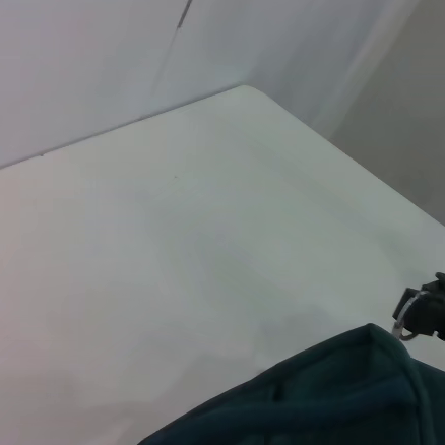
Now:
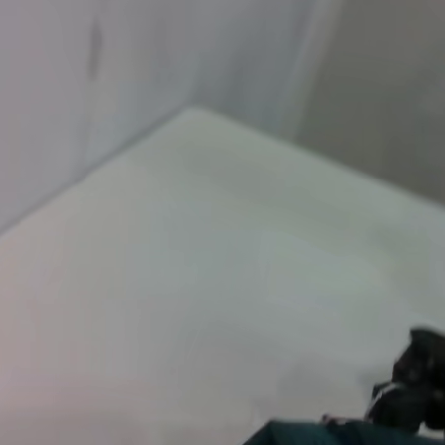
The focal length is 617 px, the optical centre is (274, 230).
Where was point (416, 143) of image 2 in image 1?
[437, 180]
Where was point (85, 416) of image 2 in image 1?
[117, 309]
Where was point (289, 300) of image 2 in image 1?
[306, 268]
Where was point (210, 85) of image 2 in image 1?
[271, 68]
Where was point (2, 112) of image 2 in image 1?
[106, 29]
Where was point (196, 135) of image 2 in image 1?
[249, 109]
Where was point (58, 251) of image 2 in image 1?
[114, 171]
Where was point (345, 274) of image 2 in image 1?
[360, 261]
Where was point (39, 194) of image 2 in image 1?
[107, 117]
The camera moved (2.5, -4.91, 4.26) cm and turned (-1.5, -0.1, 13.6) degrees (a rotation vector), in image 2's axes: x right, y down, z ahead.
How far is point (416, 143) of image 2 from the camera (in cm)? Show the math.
Match in image 1: (437, 180)
Lens distortion: small
With the camera's turn undone = (437, 180) rotated by (1.5, 0.1, -13.6) degrees = (420, 127)
Disparity in y = 127 - 143 = -16 px
Pixels from centre = 127 - 230 = -103 px
Depth = (focal length * move down - pixels from centre * move ahead) / disparity = (617 * (-4.91) - (-103) * 4.26) / (-16) = (-3029.47 - (-438.78)) / (-16) = -2590.69 / (-16) = 161.9 cm
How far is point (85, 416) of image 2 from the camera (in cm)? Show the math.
Match in image 1: (117, 309)
Lens distortion: small
With the camera's turn undone = (117, 309) rotated by (1.5, 0.1, -13.6) degrees = (140, 327)
Disparity in y = 327 - 416 = -89 px
Pixels from centre = 327 - 230 = 97 px
Depth = (focal length * move down - pixels from centre * move ahead) / disparity = (617 * (-4.91) - 97 * 4.26) / (-89) = (-3029.47 - 413.22) / (-89) = -3442.69 / (-89) = 38.7 cm
